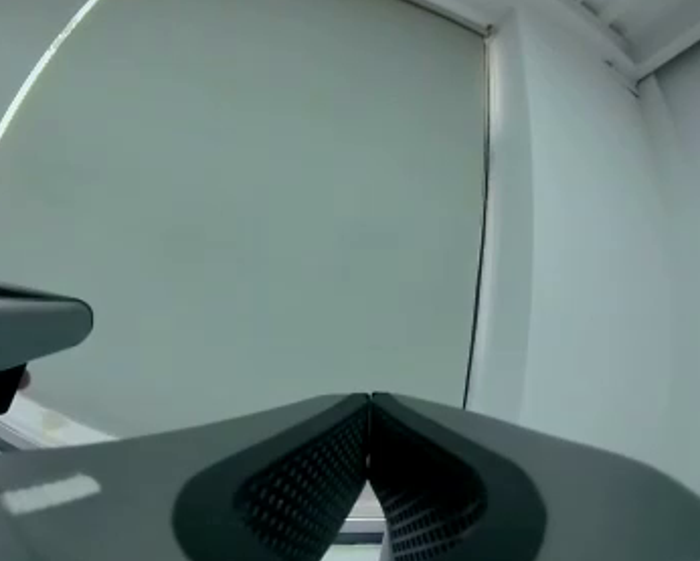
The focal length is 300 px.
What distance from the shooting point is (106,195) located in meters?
0.708

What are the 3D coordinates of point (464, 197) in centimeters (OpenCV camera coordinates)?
(37.7, -27.1, 93.8)

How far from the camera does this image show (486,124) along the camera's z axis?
1006mm

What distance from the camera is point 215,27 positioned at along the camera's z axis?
2.699 feet

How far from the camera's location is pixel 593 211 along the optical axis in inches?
32.39

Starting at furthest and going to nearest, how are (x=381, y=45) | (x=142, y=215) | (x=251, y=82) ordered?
1. (x=381, y=45)
2. (x=251, y=82)
3. (x=142, y=215)

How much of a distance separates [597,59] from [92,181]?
2.181m

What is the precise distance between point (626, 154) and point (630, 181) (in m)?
0.134

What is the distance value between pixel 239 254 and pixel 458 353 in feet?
2.219

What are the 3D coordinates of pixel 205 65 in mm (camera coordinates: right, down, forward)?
(-485, -682, 803)

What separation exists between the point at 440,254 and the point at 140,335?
2.802 ft

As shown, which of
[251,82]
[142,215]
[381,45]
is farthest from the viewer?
[381,45]

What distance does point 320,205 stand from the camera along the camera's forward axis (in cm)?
83.3

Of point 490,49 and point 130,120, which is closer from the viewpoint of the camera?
point 130,120

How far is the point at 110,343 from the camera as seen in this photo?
677 mm

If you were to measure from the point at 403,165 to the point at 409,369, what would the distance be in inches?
24.29

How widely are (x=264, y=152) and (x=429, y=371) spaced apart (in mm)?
786

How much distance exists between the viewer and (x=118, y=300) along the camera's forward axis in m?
0.694

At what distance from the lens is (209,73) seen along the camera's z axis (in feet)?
2.637

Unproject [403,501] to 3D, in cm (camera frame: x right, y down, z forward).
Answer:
(1.8, 8.0, 9.8)

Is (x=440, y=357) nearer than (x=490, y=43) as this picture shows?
Yes

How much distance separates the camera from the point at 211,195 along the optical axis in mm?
773

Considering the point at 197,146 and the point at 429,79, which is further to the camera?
the point at 429,79
